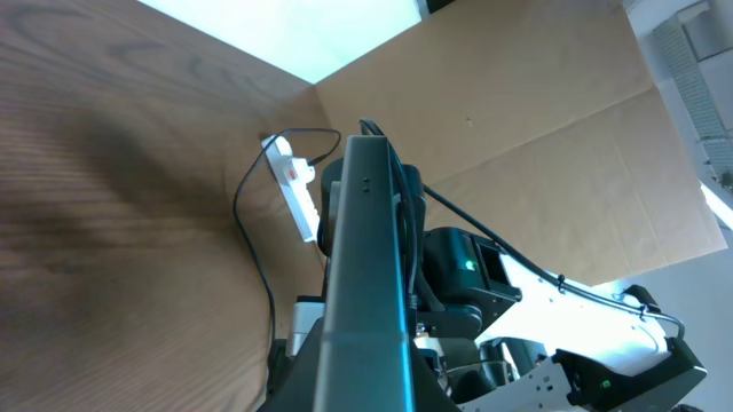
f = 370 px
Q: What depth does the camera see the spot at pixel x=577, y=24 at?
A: Around 88.7 centimetres.
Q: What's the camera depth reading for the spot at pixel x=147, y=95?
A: I'd say 47.0 centimetres.
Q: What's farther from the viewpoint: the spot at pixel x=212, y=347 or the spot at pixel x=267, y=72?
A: The spot at pixel x=267, y=72 sits farther back.
